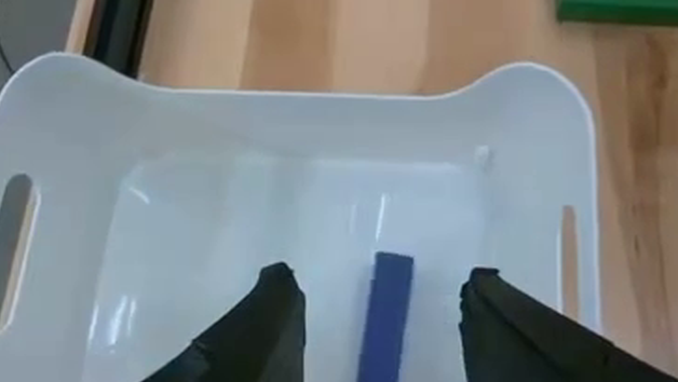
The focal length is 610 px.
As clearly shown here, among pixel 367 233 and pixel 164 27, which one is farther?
pixel 164 27

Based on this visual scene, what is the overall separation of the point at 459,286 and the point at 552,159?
69mm

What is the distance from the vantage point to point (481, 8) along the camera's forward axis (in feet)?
0.935

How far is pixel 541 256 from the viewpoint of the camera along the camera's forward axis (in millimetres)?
218

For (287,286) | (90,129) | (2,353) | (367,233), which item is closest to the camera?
(287,286)

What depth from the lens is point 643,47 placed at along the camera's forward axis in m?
0.270

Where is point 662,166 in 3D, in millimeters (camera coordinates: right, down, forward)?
(135, -10, 253)

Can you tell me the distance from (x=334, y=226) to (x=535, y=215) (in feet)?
0.269

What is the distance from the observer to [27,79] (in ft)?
0.669

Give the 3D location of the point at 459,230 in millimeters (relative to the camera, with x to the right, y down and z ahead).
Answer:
(50, 16, 251)

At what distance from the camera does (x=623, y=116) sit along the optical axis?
262 millimetres

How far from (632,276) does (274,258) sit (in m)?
0.145

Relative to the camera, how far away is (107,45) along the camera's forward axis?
279mm

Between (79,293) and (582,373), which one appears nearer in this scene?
(582,373)

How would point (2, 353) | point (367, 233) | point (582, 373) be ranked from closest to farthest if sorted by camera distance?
point (582, 373), point (2, 353), point (367, 233)

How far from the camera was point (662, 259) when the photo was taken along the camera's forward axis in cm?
24.2

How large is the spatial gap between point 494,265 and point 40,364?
179 mm

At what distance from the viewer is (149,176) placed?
270 millimetres

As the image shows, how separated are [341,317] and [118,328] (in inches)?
3.72

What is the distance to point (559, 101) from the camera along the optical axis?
185mm

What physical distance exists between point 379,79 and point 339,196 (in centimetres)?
6.0

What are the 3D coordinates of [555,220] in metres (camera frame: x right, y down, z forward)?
(0.072, 0.010, 0.203)

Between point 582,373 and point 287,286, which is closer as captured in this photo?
point 582,373
